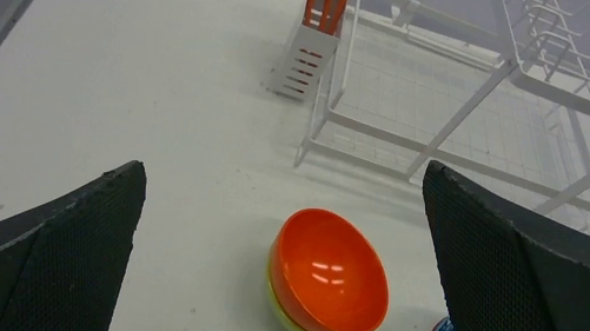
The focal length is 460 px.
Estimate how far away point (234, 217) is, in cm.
46.7
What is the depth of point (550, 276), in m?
0.07
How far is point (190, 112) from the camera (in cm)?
53.3
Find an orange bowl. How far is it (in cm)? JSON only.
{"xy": [326, 269], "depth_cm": 41.7}
